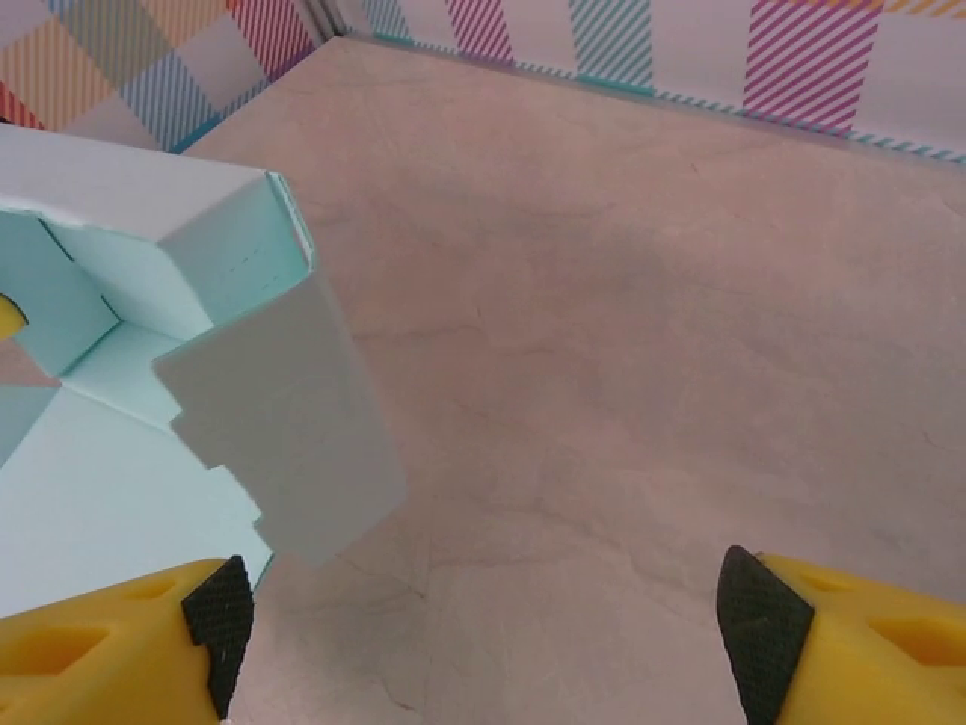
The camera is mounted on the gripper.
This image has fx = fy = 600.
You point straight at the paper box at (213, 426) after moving 0.060 m to the left and 0.002 m up.
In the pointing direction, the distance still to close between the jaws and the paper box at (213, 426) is 0.044 m.
